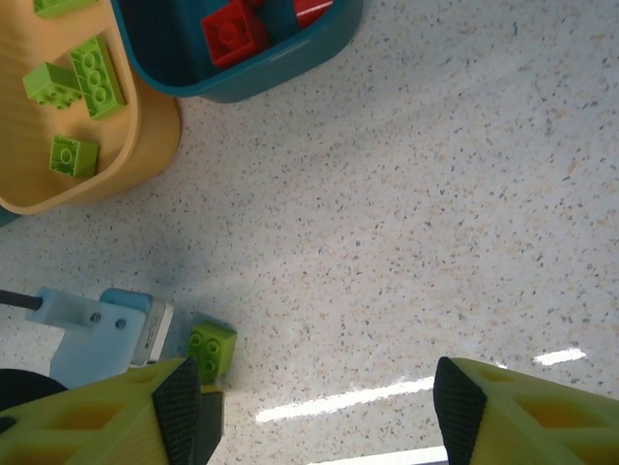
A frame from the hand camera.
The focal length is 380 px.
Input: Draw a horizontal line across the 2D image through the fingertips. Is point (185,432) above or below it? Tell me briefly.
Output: Point (185,432) appears below the fingertips in the 2D image.
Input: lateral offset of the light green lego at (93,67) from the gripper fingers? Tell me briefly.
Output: Maybe 19.0 centimeters left.
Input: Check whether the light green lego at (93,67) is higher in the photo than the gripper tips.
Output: Yes.
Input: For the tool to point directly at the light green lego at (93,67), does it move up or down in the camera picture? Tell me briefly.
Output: Shift up.
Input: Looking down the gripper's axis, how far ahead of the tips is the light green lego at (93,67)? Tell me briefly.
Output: 28.4 centimeters ahead.
